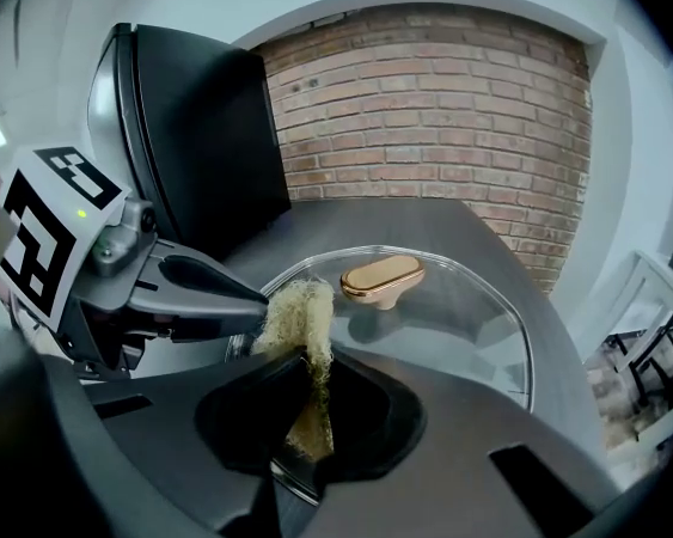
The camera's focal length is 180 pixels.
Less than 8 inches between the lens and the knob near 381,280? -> yes
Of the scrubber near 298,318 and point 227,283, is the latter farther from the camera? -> yes
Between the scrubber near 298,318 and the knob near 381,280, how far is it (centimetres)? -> Straight line: 6.7 centimetres.
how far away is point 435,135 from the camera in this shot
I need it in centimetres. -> 46.4 centimetres.
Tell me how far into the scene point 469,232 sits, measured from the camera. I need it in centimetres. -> It's about 34.4 centimetres away.
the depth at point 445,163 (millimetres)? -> Somewhere near 504 millimetres.
